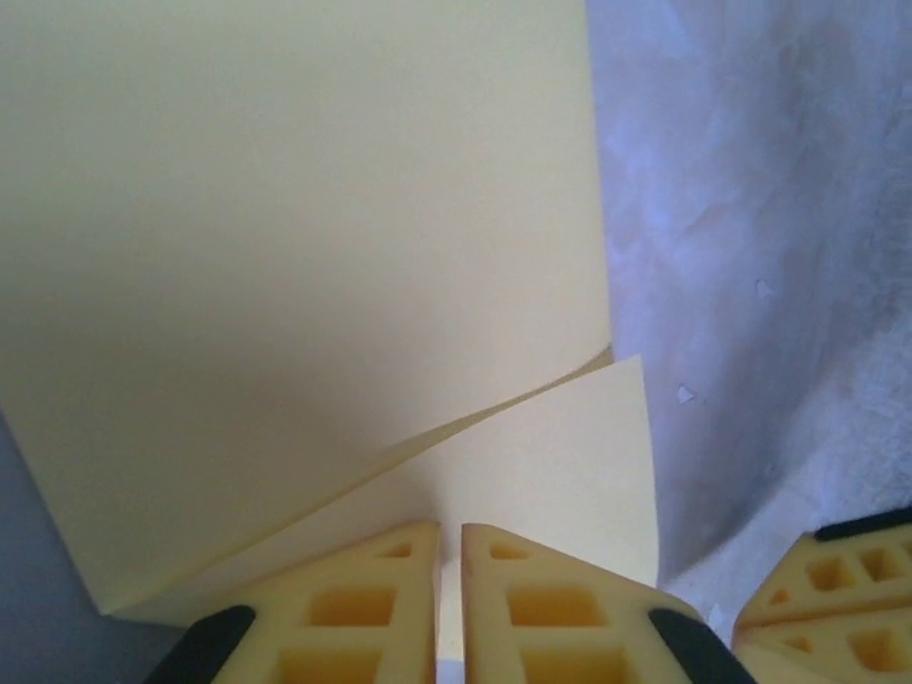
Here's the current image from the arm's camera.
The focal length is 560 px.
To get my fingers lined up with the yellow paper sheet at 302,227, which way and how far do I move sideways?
0.020 meters left
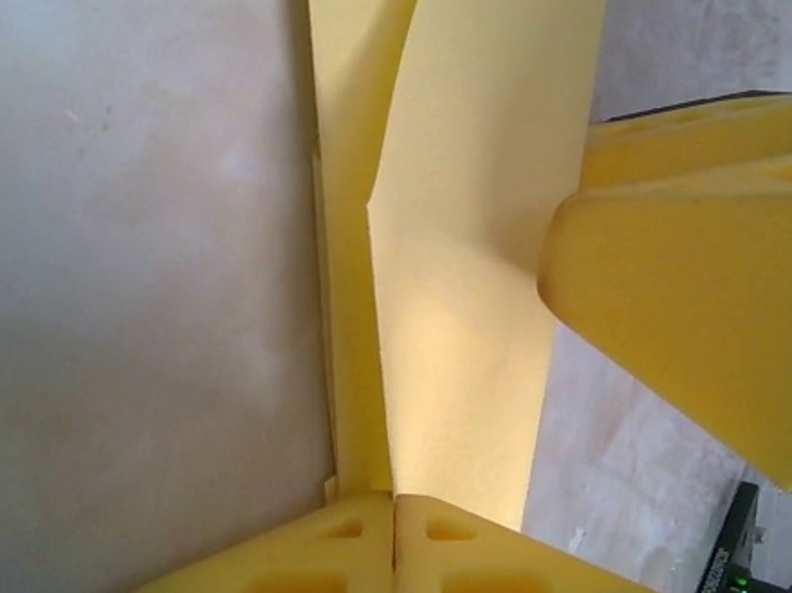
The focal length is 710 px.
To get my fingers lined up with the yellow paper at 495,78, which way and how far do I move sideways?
0.014 meters right
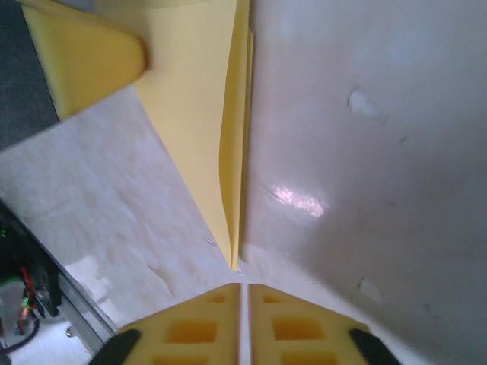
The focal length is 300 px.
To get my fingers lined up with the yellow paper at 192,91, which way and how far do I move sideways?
0.021 meters left
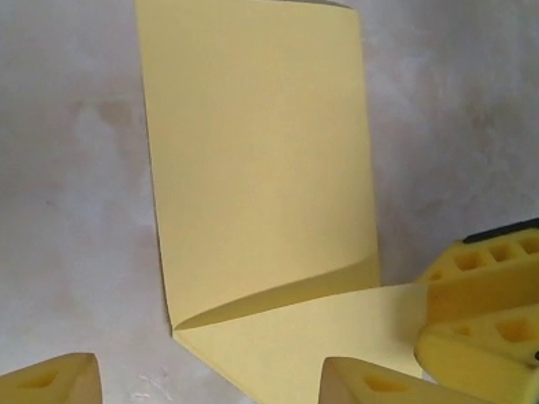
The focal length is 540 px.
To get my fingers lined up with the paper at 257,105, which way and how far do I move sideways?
0.015 meters right
